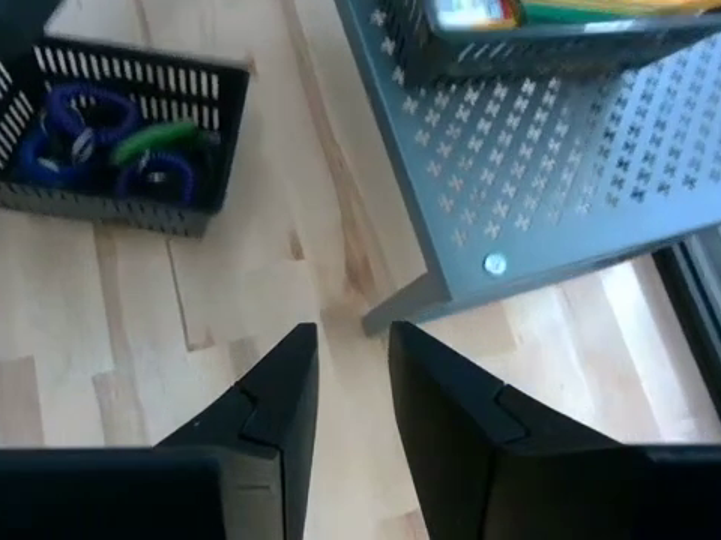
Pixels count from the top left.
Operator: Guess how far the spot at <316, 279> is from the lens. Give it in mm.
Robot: 330 millimeters
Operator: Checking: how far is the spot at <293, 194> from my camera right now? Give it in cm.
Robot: 34.2 centimeters
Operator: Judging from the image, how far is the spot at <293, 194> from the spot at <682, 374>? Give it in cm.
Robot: 31.7 centimeters
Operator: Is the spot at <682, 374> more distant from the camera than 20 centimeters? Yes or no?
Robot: yes
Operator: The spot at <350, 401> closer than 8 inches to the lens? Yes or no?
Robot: no
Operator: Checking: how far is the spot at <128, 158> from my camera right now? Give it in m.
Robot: 0.298 meters
